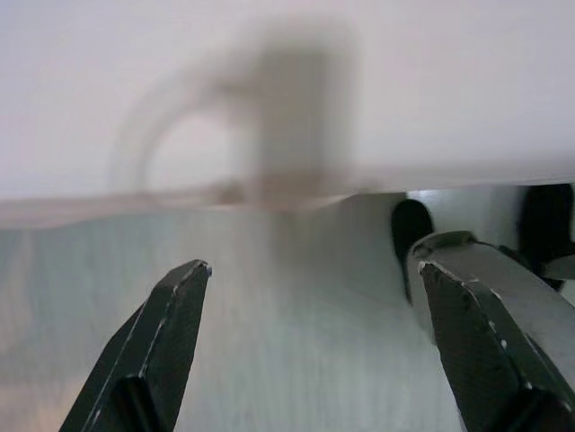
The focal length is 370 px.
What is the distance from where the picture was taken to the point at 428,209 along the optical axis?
589 millimetres

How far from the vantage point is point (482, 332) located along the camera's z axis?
0.259ft

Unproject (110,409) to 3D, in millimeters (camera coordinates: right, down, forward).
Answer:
(-31, 33, 63)

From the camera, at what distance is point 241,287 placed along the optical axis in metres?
0.686

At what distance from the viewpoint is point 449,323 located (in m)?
0.096

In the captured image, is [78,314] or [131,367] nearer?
[131,367]

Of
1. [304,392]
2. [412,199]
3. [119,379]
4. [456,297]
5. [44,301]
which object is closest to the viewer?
[119,379]

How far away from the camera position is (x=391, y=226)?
24.02 inches

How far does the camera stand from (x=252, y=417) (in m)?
0.737

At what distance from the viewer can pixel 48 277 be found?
82.5 centimetres

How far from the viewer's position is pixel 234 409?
744mm

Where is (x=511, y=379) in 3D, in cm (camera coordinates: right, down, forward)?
(4.1, 3.0, 6.8)

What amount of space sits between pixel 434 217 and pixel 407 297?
14.2 cm

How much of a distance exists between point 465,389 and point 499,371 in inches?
0.66

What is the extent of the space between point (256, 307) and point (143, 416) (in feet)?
2.071

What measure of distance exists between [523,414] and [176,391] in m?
0.070

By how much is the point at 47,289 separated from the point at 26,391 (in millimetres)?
277

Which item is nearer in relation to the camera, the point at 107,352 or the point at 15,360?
the point at 107,352

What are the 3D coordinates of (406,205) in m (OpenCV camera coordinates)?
(0.184, -0.017, 0.593)

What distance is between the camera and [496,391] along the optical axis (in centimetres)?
7.2

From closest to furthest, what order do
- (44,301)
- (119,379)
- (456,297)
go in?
(119,379) → (456,297) → (44,301)

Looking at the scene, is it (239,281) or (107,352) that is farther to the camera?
(239,281)

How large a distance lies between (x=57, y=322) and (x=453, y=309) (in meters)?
0.968
